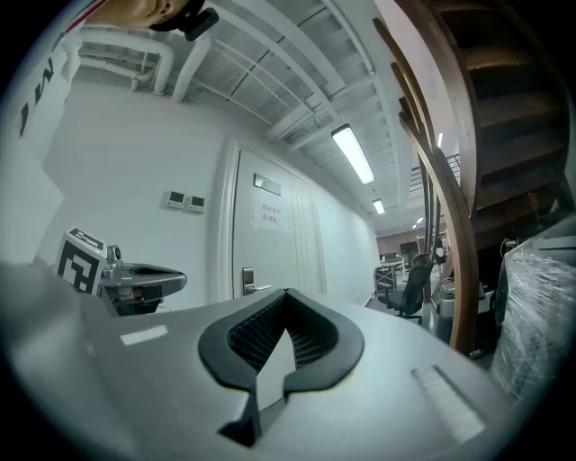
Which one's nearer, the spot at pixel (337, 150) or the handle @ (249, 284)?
the handle @ (249, 284)

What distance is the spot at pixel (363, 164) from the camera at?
about 141.5 centimetres

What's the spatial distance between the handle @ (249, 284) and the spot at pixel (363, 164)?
about 169.6 centimetres

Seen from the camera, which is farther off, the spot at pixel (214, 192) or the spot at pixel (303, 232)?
the spot at pixel (303, 232)

